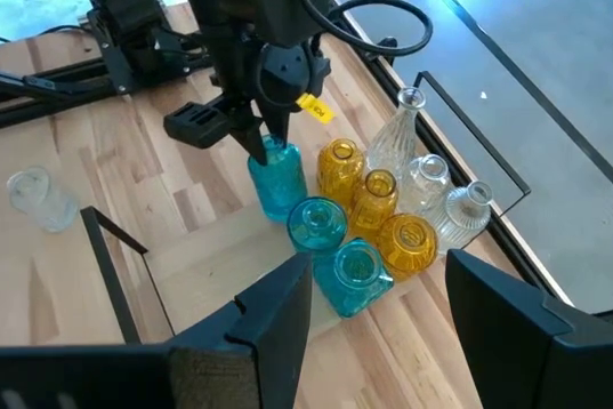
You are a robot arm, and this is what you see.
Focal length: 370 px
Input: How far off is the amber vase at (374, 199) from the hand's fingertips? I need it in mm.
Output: 312 mm away.
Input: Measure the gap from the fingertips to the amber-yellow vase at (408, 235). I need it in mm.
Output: About 306 mm.
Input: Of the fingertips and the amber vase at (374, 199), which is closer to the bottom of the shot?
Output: The fingertips are nearer the bottom of the shot than the amber vase at (374, 199).
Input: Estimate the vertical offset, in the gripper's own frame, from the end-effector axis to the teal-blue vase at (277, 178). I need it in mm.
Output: Move 69 mm down.
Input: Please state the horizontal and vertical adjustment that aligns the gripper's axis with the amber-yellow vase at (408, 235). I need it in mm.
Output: Go 58 mm right and 121 mm down.
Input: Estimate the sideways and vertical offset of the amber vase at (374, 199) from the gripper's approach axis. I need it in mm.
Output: The gripper should go 23 mm right and 87 mm down.
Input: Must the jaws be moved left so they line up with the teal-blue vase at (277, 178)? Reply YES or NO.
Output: YES
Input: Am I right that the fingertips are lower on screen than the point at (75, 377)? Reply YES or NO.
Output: NO.
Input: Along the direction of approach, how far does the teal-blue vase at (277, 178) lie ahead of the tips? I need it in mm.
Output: The teal-blue vase at (277, 178) is 319 mm ahead.
